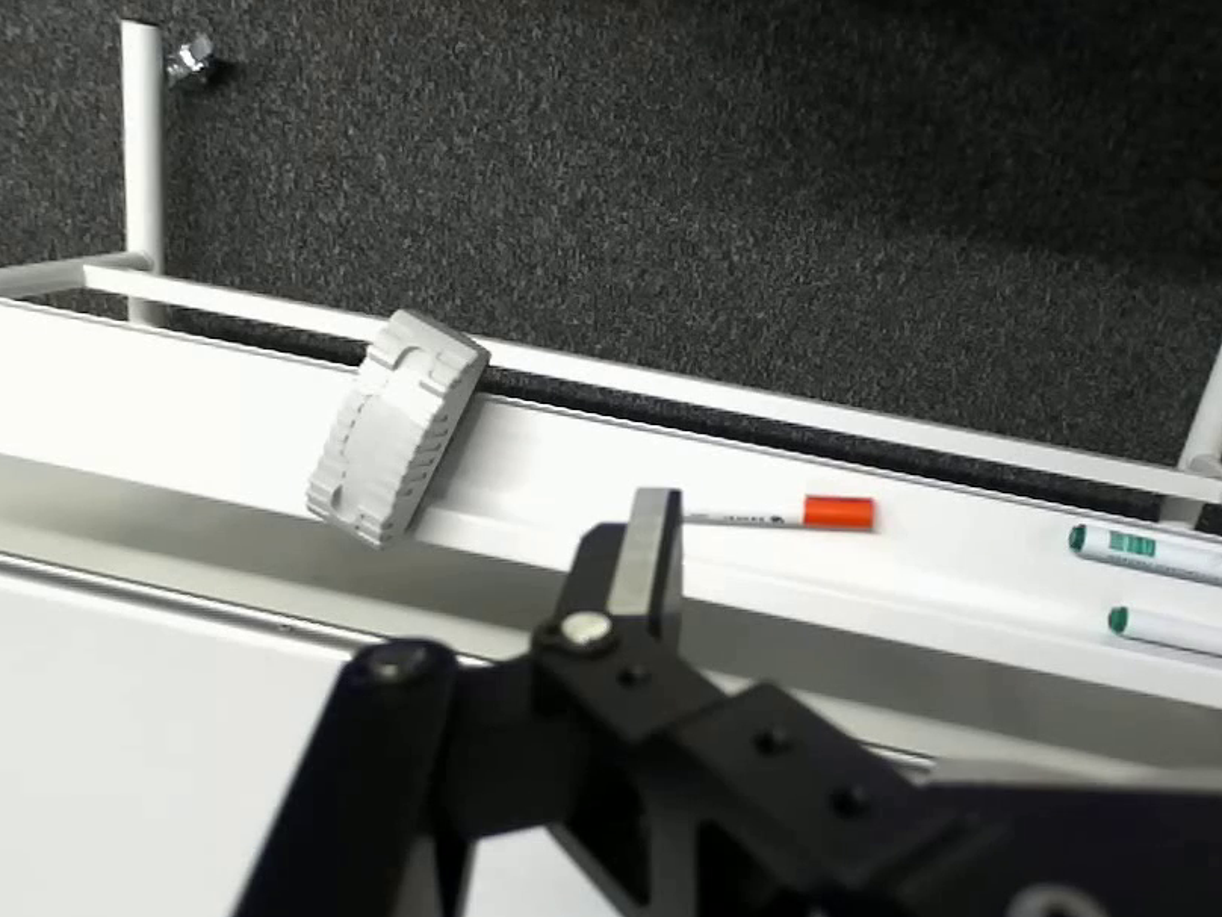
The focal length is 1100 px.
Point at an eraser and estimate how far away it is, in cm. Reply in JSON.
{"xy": [395, 424], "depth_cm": 58.2}
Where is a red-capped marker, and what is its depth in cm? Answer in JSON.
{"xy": [840, 515], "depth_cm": 63.4}
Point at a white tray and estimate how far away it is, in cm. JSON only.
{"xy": [136, 409], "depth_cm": 69.9}
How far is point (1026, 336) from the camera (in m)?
1.234
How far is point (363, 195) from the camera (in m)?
1.306
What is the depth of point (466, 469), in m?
0.684
